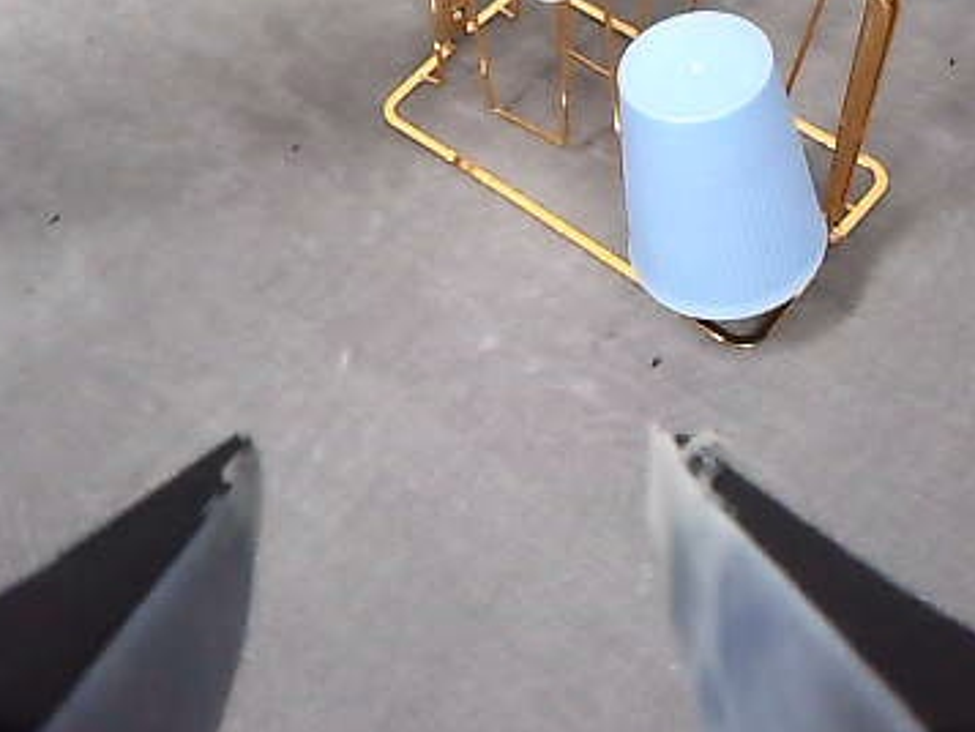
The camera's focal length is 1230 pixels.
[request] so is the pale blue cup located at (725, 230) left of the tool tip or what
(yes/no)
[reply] no
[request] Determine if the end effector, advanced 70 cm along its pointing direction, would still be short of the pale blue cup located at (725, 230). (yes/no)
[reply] no
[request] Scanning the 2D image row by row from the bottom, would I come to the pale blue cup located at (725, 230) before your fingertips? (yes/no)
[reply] no
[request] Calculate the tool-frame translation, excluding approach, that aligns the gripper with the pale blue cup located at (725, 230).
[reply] right by 9.4 cm, down by 9.6 cm
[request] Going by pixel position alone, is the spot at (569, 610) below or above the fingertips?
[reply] below
